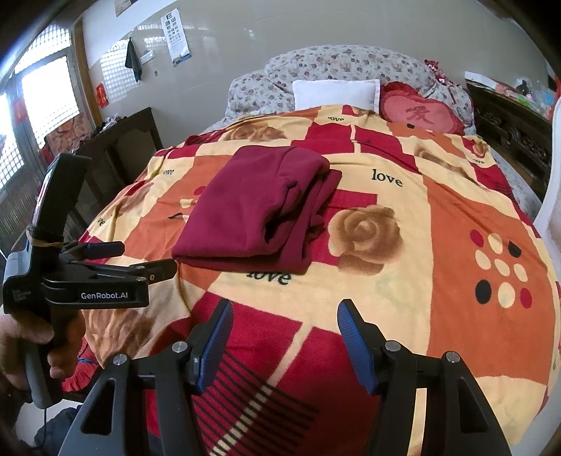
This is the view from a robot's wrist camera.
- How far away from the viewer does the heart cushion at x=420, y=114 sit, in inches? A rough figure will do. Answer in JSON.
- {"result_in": 25}
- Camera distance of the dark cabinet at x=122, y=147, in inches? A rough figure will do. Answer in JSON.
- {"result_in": 61}
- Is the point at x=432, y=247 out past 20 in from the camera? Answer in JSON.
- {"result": false}
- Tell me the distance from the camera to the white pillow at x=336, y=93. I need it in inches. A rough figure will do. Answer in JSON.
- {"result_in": 30}
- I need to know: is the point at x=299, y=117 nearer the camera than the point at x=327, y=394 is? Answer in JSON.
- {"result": false}
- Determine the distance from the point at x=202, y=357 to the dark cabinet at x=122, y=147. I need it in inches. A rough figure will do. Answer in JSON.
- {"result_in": 94}
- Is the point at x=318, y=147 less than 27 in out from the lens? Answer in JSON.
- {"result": true}
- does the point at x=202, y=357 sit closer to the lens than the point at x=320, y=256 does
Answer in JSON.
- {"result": true}
